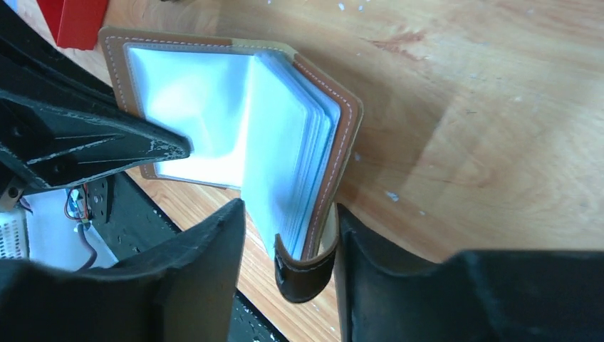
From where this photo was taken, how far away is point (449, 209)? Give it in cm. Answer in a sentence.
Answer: I'd say 13.5 cm.
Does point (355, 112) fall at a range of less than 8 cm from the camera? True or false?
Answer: False.
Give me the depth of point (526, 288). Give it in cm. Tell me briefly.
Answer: Around 3.1 cm.
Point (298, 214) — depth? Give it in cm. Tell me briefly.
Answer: Estimated at 12.8 cm.
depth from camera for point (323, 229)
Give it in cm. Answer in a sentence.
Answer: It's about 12.8 cm away.
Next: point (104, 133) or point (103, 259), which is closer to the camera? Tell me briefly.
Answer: Looks like point (104, 133).
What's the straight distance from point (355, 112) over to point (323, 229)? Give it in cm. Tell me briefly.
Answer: Roughly 5.1 cm.
